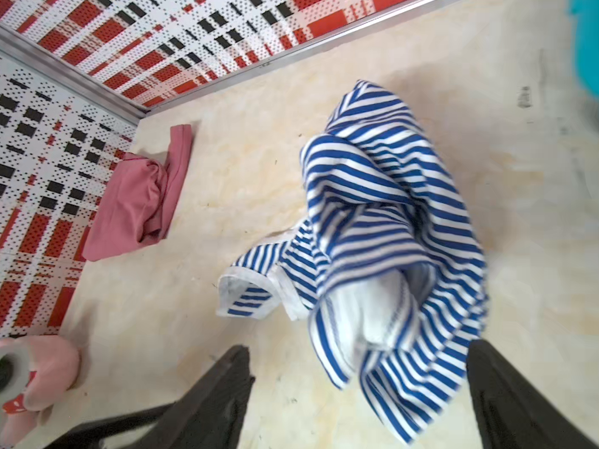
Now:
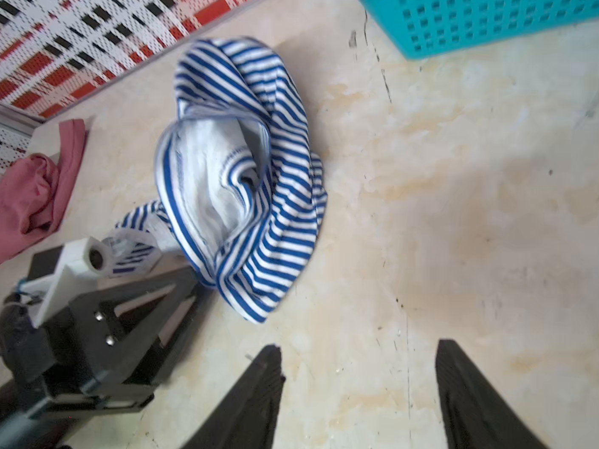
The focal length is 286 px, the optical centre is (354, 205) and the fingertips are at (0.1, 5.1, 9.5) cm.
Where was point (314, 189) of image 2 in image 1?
[477, 294]
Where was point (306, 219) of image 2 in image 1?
[468, 328]
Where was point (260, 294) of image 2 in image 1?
[410, 409]
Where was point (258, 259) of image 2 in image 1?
[410, 368]
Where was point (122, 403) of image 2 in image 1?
out of view
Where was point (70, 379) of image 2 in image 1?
out of view
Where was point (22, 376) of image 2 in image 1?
out of view
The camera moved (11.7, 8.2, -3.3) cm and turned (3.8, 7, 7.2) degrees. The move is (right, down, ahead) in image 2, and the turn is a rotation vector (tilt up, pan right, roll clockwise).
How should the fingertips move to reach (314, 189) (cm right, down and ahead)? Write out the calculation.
In image 1: (477, 294)
Lens distortion: small
With the camera's turn undone = (477, 294) rotated by (-3.8, -7, -7.2) degrees = (451, 297)
Shift in x = 451 - 314 = 137 px
Pixels from centre = 451 - 354 = 97 px
Depth = (focal length * move right - pixels from centre * move ahead) / shift = (286 * 11.7 - 97 * (-3.3)) / 137 = (3346.2 - (-320.1)) / 137 = 3666.3 / 137 = 26.8 cm
Right of the camera = (x - centre x) * depth / focal length = (314 - 354) * 26.8 / 286 = -3.7 cm
Down from the camera = (y - centre y) * depth / focal length = (189 - 205) * 26.8 / 286 = -1.5 cm
From the fingertips = (right, down, depth) - fingertips = (-3.7, -1.5, 26.8) - (0.1, 5.1, 9.5) = (-3.8, -6.6, 17.3) cm
Between the fingers? no
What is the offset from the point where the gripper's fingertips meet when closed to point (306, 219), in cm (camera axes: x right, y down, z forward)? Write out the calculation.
In image 1: (468, 328)
Lens distortion: small
With the camera's turn undone = (468, 328) rotated by (-3.8, -7, -7.2) degrees = (447, 332)
Shift in x = 447 - 306 = 141 px
Pixels from centre = 447 - 354 = 93 px
Depth = (focal length * move right - pixels from centre * move ahead) / shift = (286 * 11.7 - 93 * (-3.3)) / 141 = (3346.2 - (-306.9)) / 141 = 3653.1 / 141 = 25.9 cm
Right of the camera ~ -4.3 cm
Down from the camera ~ 1.1 cm
From the fingertips = (right, down, depth) - fingertips = (-4.3, 1.1, 25.9) - (0.1, 5.1, 9.5) = (-4.4, -4.0, 16.4) cm
Between the fingers? no
